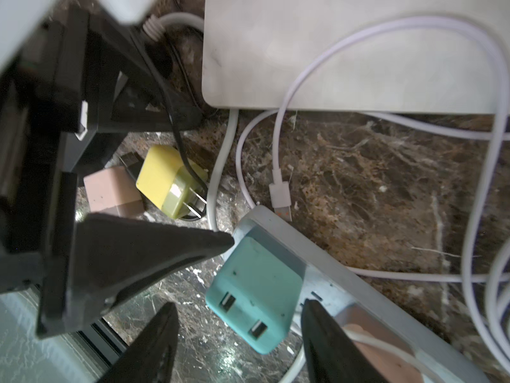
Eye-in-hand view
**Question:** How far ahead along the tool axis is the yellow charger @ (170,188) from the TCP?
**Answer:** ~8.4 cm

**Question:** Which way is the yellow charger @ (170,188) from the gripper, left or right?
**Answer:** Left

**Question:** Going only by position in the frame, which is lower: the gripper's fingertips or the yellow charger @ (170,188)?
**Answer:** The gripper's fingertips

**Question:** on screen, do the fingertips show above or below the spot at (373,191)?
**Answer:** Below

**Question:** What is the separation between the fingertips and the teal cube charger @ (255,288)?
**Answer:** ~1.5 cm

